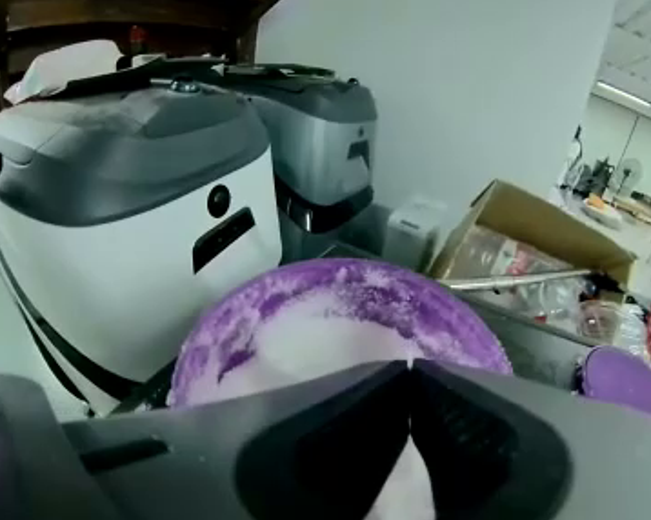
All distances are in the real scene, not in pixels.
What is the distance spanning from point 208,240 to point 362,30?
1174 millimetres

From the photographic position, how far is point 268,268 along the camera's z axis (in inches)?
25.83

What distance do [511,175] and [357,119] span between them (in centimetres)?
73.8

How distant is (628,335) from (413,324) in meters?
0.53

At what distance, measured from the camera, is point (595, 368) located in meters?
0.24

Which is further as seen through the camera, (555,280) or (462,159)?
(462,159)

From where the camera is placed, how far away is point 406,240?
931 mm

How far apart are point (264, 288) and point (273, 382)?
0.07 metres

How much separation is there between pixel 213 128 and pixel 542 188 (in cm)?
126.5

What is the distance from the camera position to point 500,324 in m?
0.34

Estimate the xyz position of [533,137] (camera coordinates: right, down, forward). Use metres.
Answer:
(0.848, -0.513, 0.848)

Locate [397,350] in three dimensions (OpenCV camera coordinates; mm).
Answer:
(53, 71, 205)

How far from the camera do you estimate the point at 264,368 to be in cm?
19.0

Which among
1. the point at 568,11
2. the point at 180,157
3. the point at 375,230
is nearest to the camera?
the point at 180,157

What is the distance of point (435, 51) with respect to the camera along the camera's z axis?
0.88 metres

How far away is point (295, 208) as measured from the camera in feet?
3.23

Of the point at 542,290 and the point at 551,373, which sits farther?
the point at 542,290

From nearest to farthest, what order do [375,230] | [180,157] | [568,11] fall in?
1. [180,157]
2. [568,11]
3. [375,230]

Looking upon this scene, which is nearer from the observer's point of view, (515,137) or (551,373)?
(551,373)

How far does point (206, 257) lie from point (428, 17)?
1.20m

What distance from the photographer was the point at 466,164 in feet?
3.53

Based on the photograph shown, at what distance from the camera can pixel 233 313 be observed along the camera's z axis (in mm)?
163

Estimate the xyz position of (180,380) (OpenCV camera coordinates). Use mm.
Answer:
(-76, 61, 138)
